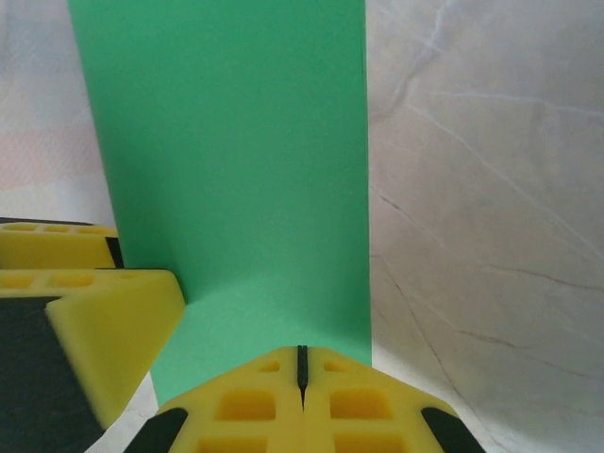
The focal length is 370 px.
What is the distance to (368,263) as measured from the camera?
0.092 m

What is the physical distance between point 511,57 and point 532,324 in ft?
0.165

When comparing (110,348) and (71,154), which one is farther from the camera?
(71,154)

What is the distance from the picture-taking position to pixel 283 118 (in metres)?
0.094

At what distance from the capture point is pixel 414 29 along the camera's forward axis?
7.1 cm

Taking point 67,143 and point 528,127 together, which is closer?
point 528,127

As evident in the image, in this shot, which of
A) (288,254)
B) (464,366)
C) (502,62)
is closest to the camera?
(502,62)

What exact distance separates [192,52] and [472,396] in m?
0.113

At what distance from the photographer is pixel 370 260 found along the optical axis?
92 mm

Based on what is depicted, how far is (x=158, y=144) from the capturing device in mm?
115

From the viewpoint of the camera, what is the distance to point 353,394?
2.79 inches

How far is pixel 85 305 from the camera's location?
0.280ft

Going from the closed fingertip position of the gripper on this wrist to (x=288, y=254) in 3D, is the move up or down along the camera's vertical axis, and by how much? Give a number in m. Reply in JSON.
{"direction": "up", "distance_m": 0.028}

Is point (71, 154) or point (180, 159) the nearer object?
point (180, 159)

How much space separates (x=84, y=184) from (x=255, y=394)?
157mm

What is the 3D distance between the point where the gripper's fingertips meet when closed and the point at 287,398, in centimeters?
2.7

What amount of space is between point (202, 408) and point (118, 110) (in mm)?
97

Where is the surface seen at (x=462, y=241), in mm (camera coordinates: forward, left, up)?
(77, -34, -3)

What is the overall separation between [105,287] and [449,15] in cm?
9.7

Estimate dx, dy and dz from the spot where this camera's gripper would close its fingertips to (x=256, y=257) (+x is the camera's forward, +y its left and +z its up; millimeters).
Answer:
(18, 14, 26)

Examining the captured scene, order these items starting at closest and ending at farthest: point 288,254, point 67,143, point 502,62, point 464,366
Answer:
point 502,62
point 464,366
point 288,254
point 67,143

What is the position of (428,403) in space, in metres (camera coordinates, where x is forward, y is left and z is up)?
(0.064, -0.023, -0.031)

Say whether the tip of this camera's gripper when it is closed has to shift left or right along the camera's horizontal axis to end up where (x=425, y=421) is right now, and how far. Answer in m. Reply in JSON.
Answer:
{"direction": "right", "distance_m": 0.019}

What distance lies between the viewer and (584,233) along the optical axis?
0.063m

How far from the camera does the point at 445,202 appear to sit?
77 mm

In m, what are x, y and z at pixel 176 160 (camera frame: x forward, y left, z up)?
(0.114, 0.037, 0.021)

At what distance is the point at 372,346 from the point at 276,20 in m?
0.086
